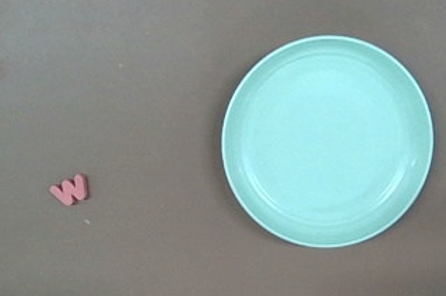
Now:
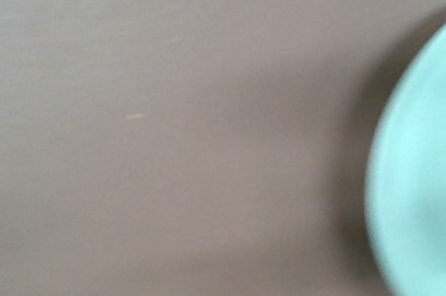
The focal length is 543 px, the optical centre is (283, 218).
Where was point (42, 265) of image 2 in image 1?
[57, 130]
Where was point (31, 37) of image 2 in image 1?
[81, 16]
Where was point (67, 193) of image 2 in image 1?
[79, 95]
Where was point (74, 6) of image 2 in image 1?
[104, 7]
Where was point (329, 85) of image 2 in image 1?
[218, 72]
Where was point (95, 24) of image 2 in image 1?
[112, 17]
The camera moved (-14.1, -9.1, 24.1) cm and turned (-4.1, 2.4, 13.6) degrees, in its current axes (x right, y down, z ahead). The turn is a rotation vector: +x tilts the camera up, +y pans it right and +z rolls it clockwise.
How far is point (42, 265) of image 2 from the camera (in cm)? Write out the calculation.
Same point in image 1: (57, 130)
Lens distortion: small
Without the rotation = (57, 130) rotated by (4.1, -2.4, -13.6) degrees = (8, 148)
Parallax in y = 148 − 265 = -117 px
Pixels from centre = 148 − 218 = -70 px
Depth = (focal length × move down − pixels from centre × move ahead) / parallax = (543 × (-9.1) − (-70) × 24.1) / (-117) = (-4941.3 − (-1687)) / (-117) = -3254.3 / (-117) = 27.8 cm
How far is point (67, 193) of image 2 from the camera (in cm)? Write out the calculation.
Same point in image 1: (79, 95)
Lens distortion: small
Without the rotation = (79, 95) rotated by (4.1, -2.4, -13.6) degrees = (20, 108)
Parallax in y = 108 − 193 = -85 px
Pixels from centre = 108 − 218 = -110 px
Depth = (focal length × move down − pixels from centre × move ahead) / parallax = (543 × (-9.1) − (-110) × 24.1) / (-85) = (-4941.3 − (-2651)) / (-85) = -2290.3 / (-85) = 26.9 cm
